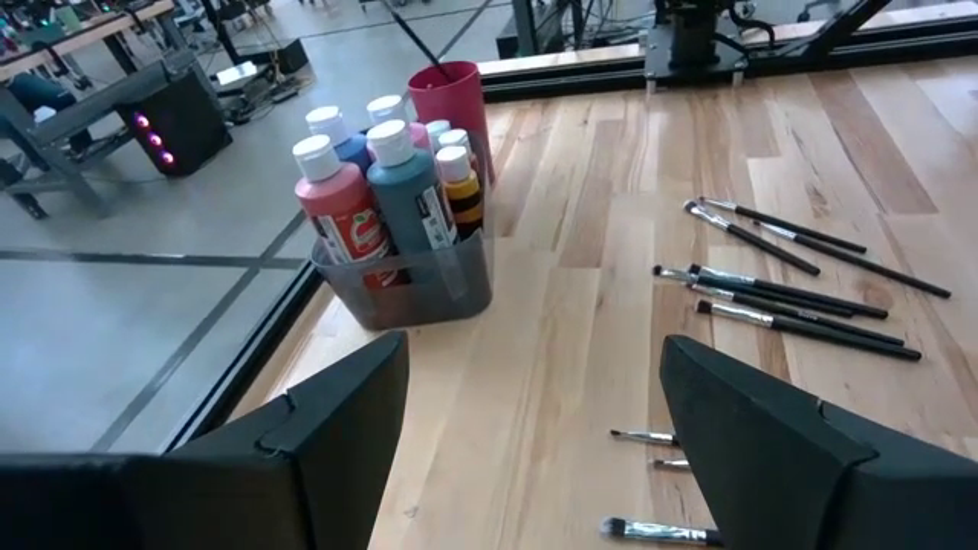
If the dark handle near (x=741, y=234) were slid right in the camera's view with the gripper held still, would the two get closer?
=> no
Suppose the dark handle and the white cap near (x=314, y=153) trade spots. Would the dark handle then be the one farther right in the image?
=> no
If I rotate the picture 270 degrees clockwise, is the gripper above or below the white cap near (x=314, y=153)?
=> above
